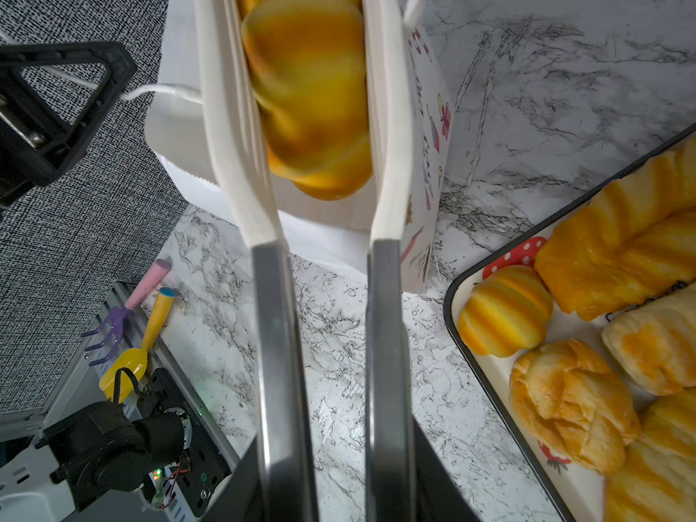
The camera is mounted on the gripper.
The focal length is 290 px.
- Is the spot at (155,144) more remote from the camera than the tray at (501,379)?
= No.
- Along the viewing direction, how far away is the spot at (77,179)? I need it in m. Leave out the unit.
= 0.45
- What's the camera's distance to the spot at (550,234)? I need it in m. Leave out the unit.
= 0.30
